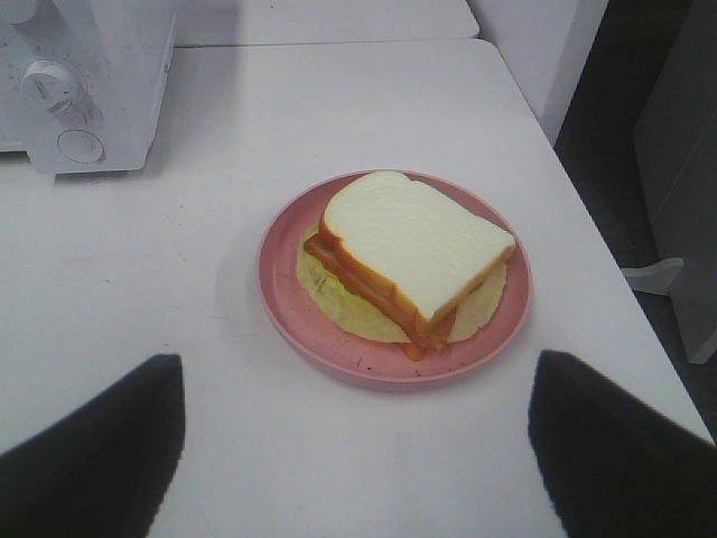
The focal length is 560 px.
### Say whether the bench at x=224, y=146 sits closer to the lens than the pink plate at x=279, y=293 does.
No

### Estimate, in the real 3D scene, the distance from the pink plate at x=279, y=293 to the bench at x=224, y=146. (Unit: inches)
Around 8.0 inches

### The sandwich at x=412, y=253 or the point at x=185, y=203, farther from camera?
The point at x=185, y=203

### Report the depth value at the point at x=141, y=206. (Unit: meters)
Around 0.500 meters

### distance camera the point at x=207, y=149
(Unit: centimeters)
Around 55.6 centimeters

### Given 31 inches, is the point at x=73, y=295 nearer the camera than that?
Yes

